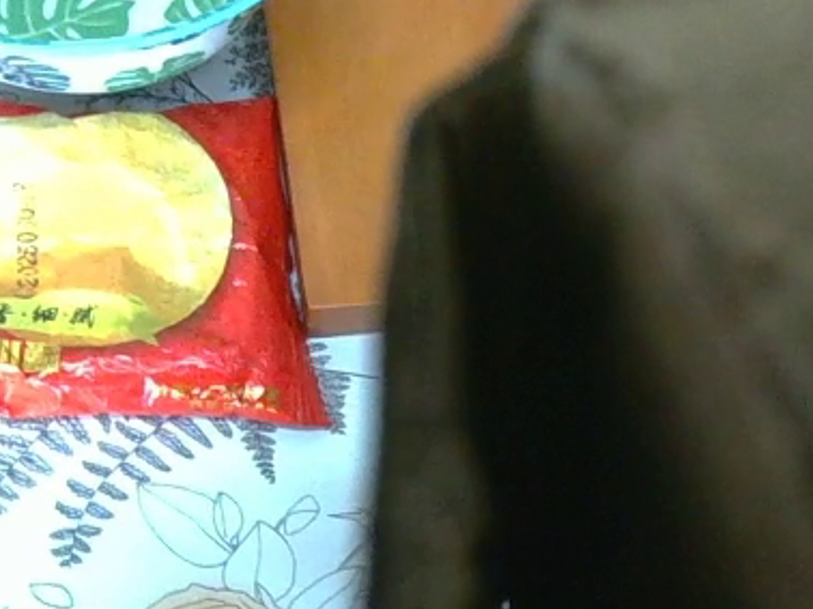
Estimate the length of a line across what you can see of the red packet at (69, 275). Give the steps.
Physical size ≈ 6.5 cm
Edges: (66, 119), (72, 414)
Size in the image = √((72 − 66)² + (414 − 119)²) = 295 px
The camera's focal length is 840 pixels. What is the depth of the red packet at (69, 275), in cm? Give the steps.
Distance from the camera = focal length × physical size ÷ size in the image = 840 × 6.5 ÷ 295 = 18.5 cm
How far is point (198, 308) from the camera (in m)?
0.186
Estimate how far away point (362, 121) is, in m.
0.209
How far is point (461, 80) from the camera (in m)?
0.215
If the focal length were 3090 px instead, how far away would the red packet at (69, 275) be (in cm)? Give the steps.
Distance from the camera = focal length × physical size ÷ size in the image = 3090 × 6.5 ÷ 295 = 68.1 cm
